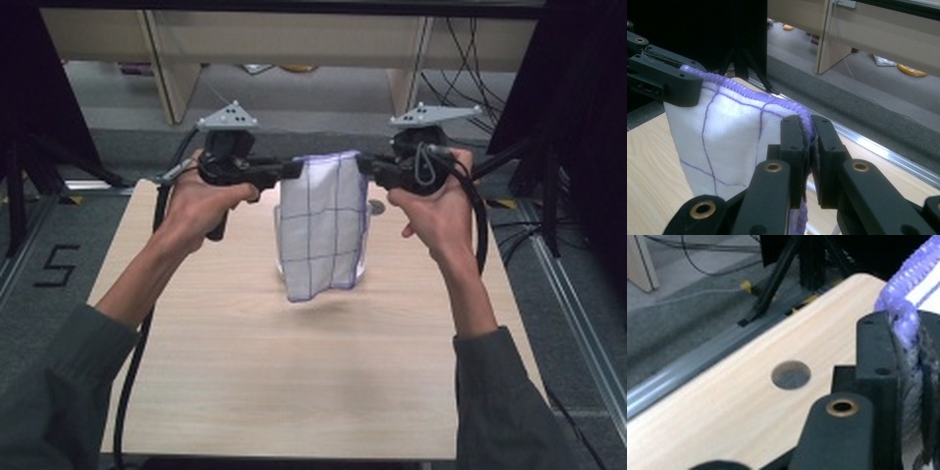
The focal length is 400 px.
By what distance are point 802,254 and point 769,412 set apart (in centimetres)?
114.6

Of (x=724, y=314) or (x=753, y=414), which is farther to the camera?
(x=724, y=314)

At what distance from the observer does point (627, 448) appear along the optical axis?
46.0cm

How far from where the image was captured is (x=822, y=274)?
1.599 metres

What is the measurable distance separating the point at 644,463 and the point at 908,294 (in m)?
0.400

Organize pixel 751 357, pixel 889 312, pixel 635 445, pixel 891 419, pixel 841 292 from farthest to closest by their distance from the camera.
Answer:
1. pixel 841 292
2. pixel 751 357
3. pixel 635 445
4. pixel 889 312
5. pixel 891 419

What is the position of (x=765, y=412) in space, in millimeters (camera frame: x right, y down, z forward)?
(-17, 68, 474)

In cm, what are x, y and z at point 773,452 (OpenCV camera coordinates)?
(-0.8, 10.4, 43.6)

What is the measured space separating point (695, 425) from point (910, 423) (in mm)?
409

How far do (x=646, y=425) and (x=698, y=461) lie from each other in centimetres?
8.2

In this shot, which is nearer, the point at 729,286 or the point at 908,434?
the point at 908,434

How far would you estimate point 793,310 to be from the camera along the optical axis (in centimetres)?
155.0

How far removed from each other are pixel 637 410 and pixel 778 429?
92.1 cm

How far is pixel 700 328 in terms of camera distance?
1542 mm

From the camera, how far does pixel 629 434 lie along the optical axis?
0.474m

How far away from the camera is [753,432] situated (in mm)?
457

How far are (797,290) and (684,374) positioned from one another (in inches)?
21.68

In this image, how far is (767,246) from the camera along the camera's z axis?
150.7cm

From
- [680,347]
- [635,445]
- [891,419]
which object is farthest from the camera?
[680,347]

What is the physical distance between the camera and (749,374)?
51.8cm

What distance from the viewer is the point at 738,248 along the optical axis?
1.921m

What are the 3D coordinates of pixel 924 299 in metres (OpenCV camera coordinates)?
(0.039, -0.015, 0.106)

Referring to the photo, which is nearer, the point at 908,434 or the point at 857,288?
the point at 908,434
